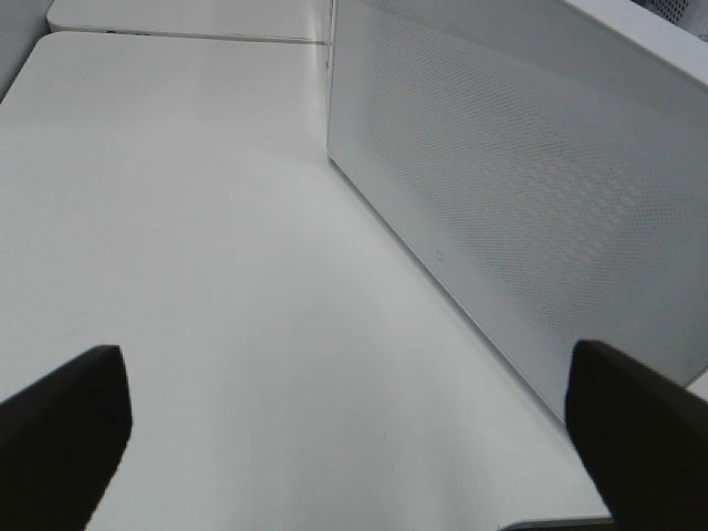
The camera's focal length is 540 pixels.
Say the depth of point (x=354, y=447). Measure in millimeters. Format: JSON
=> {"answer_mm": 358}
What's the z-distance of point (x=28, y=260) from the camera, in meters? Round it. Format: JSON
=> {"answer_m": 0.44}
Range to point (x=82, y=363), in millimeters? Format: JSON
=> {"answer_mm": 105}
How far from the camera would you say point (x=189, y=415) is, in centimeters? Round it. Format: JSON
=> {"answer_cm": 37}
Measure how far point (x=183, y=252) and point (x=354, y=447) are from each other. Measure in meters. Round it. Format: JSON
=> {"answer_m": 0.21}
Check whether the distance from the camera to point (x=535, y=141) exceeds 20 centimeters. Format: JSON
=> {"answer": true}
